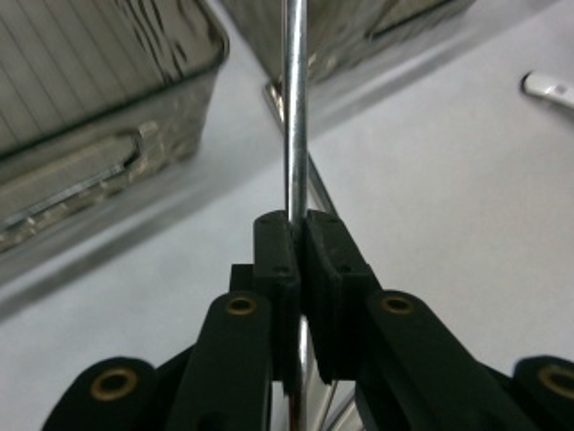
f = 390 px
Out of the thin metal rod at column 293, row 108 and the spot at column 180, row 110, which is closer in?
the thin metal rod at column 293, row 108
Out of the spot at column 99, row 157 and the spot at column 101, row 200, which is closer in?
the spot at column 99, row 157
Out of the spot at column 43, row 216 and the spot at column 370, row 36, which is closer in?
the spot at column 43, row 216
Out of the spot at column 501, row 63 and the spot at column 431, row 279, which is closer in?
the spot at column 431, row 279
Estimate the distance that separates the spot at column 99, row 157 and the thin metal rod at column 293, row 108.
~67 millimetres
